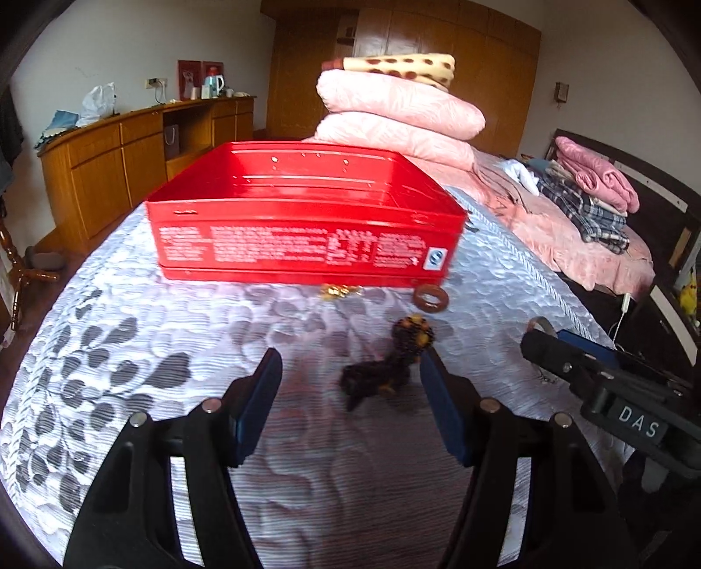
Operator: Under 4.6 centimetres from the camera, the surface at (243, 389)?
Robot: Nope
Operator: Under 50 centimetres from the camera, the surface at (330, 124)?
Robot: Nope
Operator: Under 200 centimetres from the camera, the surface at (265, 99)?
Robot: Nope
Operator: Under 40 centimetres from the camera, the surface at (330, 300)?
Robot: Yep
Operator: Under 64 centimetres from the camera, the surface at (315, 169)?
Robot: Yep
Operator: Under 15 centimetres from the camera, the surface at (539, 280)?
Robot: Nope
